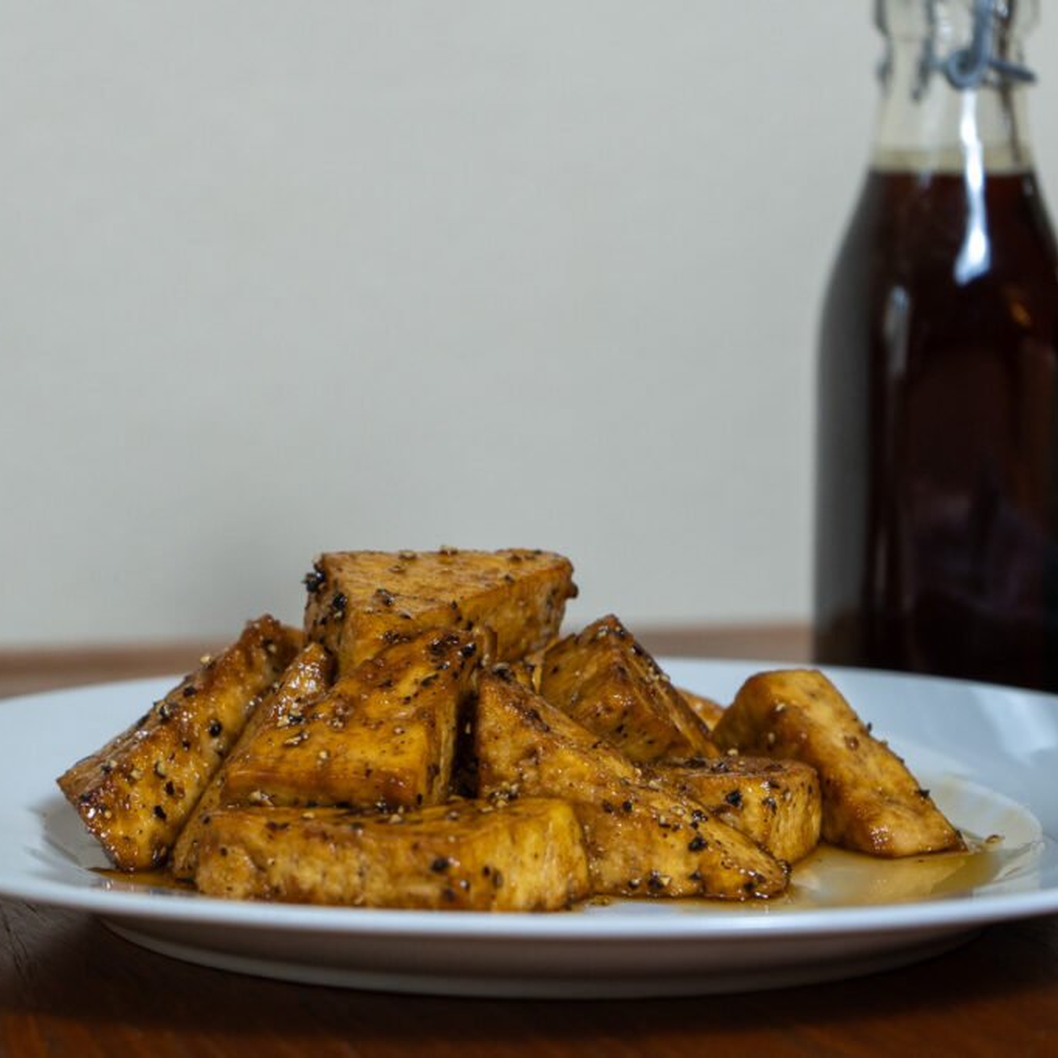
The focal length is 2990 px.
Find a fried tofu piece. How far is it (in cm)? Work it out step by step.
Location: (401, 855)
Edges: (199, 855), (583, 858)
Apparent span = √((583 − 199)² + (858 − 855)²) = 384 px
Physical span ≈ 6.1 cm
Distance = focal length × physical span / apparent span = 2990 × 6.1 / 384 = 47.5 cm
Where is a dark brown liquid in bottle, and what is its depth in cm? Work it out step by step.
Location: (948, 434)
Edges: (948, 177), (953, 671)
Apparent span = √((953 − 948)² + (671 − 177)²) = 494 px
Physical span ≈ 11.2 cm
Distance = focal length × physical span / apparent span = 2990 × 11.2 / 494 = 67.8 cm
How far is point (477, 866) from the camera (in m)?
0.473
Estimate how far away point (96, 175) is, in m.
0.886
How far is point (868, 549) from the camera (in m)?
0.690
